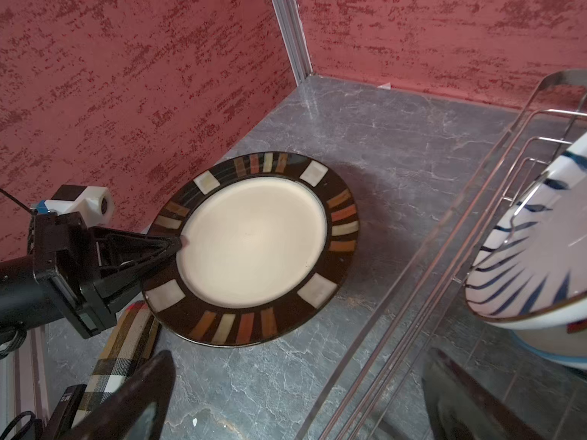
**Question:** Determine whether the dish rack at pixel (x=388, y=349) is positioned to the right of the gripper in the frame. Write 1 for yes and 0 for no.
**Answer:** 1

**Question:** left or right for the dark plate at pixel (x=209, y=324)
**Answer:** left

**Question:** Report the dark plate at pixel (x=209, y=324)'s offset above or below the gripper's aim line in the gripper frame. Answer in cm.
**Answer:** down: 8.1 centimetres

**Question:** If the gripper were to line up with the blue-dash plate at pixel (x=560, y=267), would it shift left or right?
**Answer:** right

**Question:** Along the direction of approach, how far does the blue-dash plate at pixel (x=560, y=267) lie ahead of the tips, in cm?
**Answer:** 6.7 centimetres

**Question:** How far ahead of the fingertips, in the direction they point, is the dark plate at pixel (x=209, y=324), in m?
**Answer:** 0.094 metres

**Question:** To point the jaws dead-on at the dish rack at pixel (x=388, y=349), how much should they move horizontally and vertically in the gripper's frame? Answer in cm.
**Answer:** right: 9.8 centimetres, down: 13.9 centimetres

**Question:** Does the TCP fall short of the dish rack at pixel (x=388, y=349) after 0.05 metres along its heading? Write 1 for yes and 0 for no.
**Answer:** 1

